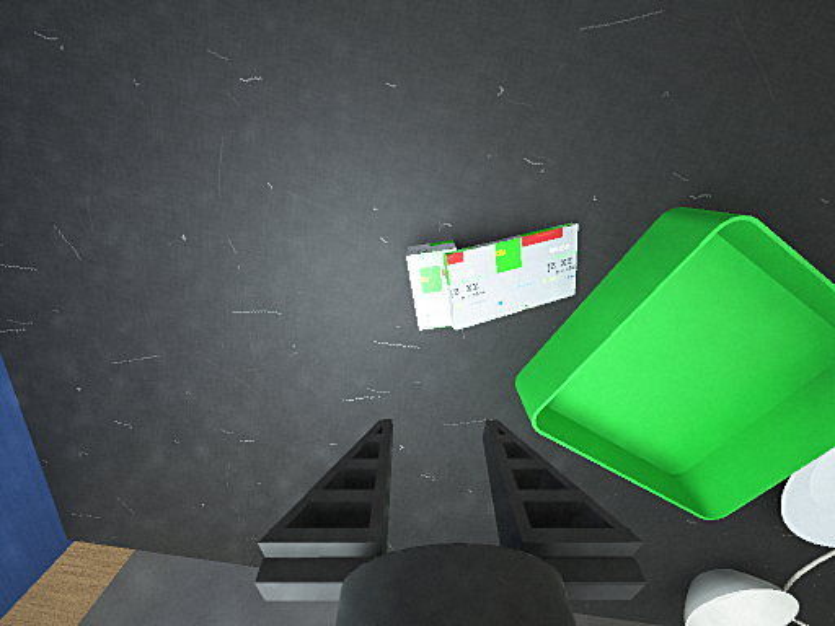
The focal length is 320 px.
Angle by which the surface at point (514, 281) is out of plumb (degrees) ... 71
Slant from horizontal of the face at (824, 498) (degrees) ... 1
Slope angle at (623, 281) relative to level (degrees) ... 90
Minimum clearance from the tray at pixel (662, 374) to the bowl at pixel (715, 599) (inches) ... 6.0
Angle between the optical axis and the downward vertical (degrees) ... 24
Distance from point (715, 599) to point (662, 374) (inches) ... 11.3
